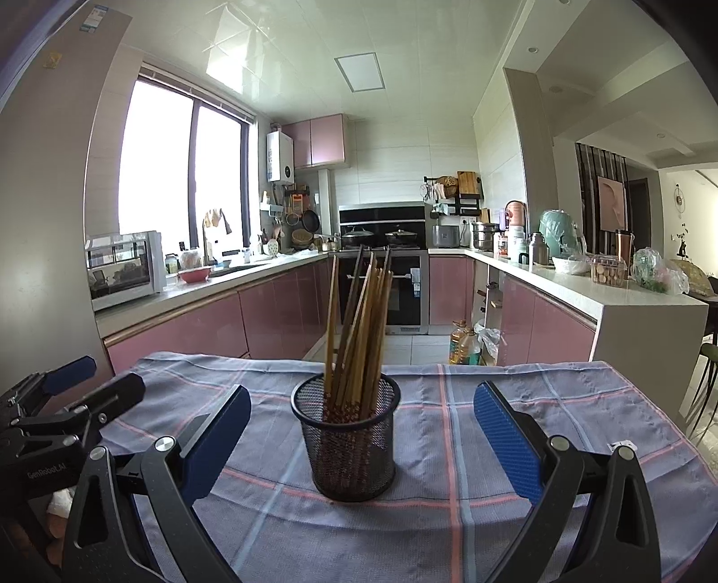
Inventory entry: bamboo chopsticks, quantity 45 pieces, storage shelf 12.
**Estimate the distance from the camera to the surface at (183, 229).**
The estimated depth of the surface at (183, 229) from the camera is 1573 mm.

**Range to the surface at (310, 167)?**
Relative to the camera, the surface at (310, 167) sits at a depth of 2641 mm.

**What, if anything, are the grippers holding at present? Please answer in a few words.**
Nothing; they are empty.

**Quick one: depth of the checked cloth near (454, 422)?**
The image puts the checked cloth near (454, 422) at a depth of 296 mm.

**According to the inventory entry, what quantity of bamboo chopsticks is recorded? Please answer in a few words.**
45 pieces.

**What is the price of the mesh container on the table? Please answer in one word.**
Unknown

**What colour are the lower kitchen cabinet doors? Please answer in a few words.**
Pinkish purple.

